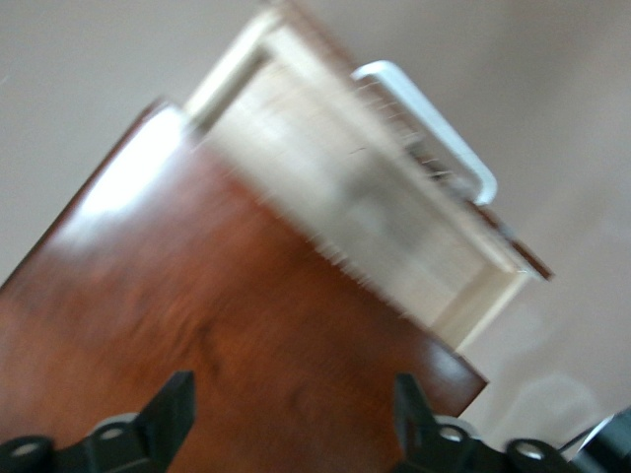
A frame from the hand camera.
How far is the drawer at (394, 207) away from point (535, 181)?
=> 270 mm
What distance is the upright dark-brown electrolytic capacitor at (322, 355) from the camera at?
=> no upright dark-brown electrolytic capacitor in view
